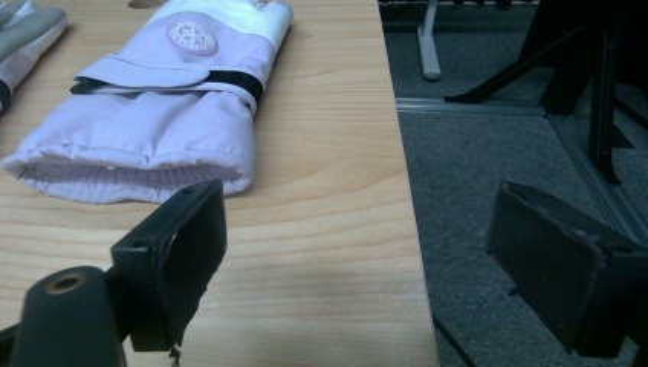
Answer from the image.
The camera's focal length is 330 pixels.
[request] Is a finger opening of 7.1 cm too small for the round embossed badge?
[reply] No
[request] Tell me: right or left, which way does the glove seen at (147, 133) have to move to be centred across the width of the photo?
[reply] Right
